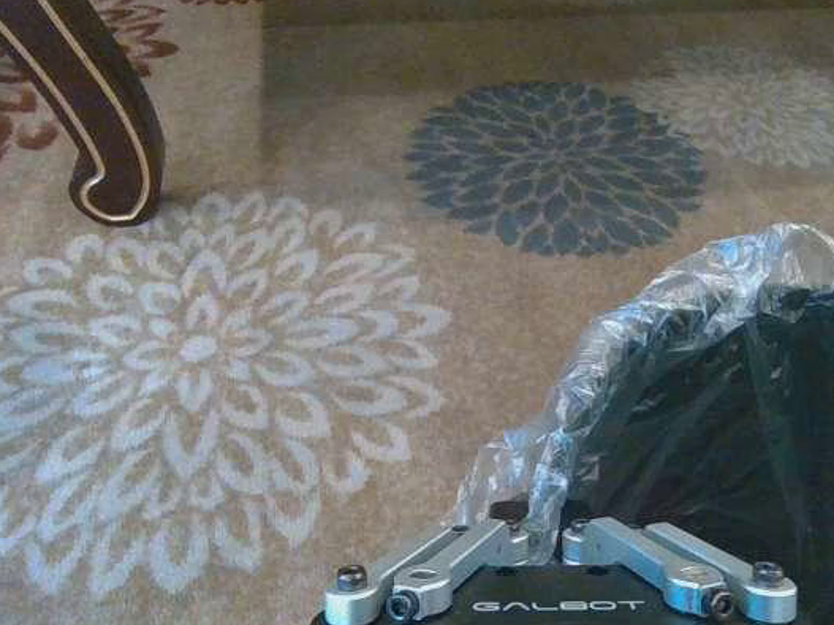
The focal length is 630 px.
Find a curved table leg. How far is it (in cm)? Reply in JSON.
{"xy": [92, 109], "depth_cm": 56.3}
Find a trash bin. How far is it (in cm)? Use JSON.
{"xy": [820, 488], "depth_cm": 23.3}
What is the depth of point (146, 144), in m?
0.60
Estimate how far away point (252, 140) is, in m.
0.77
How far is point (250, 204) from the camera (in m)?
0.69
